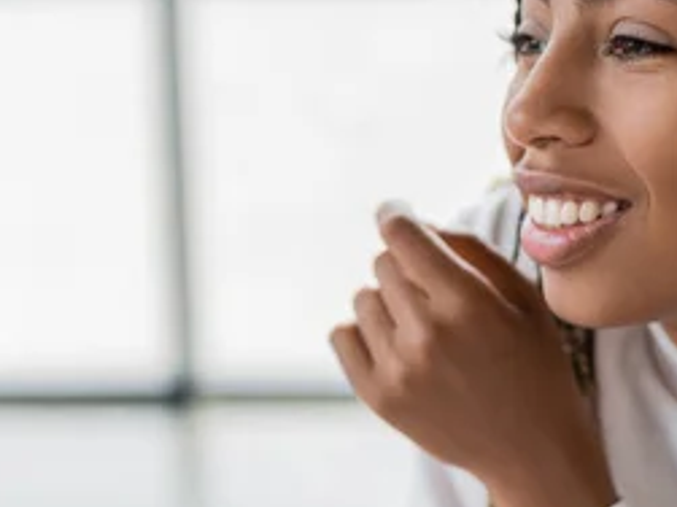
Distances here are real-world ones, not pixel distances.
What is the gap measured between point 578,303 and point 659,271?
5 cm

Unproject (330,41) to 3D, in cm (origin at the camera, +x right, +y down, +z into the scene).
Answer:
(-2, -40, 329)

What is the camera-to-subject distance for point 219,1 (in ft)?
10.6

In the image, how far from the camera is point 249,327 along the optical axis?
3249mm

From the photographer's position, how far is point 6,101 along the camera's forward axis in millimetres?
3298

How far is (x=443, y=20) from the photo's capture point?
325 cm

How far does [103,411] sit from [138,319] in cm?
31

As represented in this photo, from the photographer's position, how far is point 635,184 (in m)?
0.99

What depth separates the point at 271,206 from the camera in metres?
3.43

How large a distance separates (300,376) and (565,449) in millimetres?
2095

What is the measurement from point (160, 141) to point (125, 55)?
31cm

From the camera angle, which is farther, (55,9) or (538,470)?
(55,9)

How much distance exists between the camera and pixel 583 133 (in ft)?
3.24

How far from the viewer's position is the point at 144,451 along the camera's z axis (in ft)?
9.44

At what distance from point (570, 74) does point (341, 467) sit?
6.15 feet

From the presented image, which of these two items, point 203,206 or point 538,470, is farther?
point 203,206

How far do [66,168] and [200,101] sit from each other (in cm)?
43

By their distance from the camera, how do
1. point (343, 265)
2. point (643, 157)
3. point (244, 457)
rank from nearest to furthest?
point (643, 157) < point (244, 457) < point (343, 265)

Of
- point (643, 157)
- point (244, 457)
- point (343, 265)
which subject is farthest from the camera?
point (343, 265)

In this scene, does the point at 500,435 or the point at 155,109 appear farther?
the point at 155,109

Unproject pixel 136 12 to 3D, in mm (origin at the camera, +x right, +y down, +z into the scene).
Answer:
(-362, -432, 3140)

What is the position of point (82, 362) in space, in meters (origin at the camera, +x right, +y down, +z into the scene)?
(-0.47, 0.20, 3.22)

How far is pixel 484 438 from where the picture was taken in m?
1.05
